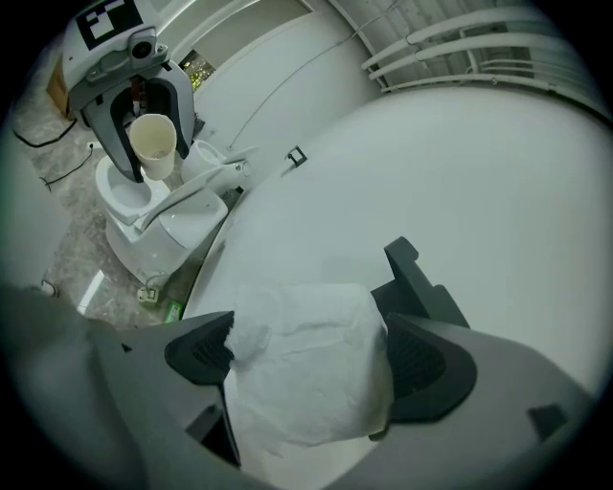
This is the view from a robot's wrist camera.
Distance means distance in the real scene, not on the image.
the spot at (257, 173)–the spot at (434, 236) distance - 217.0 centimetres.
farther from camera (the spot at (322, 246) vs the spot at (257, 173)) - The spot at (257, 173).
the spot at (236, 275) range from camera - 50.3 centimetres.
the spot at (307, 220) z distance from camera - 43.7 centimetres.
